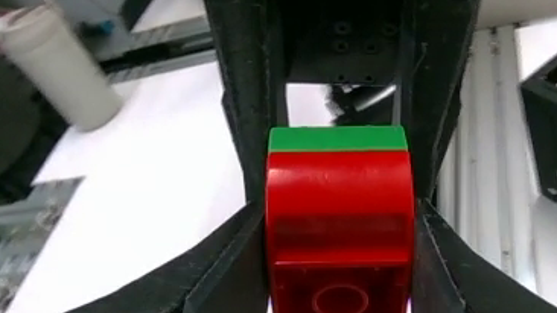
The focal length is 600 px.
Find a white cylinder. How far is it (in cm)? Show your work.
Position in the image: (37, 40)
Endpoints: (15, 10), (97, 127)
Size in the image = sqrt((97 - 15)^2 + (127 - 10)^2) = 143 px
Actual size ≈ 19.3 cm
Distance from the camera = focal length * actual size / size in the image = 600 * 19.3 / 143 = 81.0 cm
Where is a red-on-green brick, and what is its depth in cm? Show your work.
Position in the image: (385, 135)
Endpoints: (269, 140), (405, 137)
Size in the image = sqrt((405 - 269)^2 + (140 - 137)^2) = 136 px
Actual size ≈ 3.1 cm
Distance from the camera = focal length * actual size / size in the image = 600 * 3.1 / 136 = 13.7 cm
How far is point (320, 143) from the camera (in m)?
0.13
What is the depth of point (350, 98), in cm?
47.6
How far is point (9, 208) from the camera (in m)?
0.79
